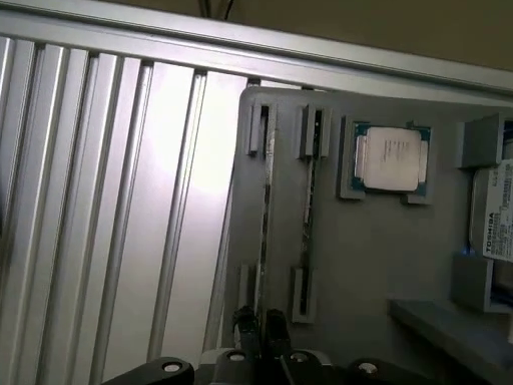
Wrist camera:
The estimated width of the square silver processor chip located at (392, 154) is 4.9 centimeters.
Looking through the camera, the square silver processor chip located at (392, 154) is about 26.3 centimeters away.
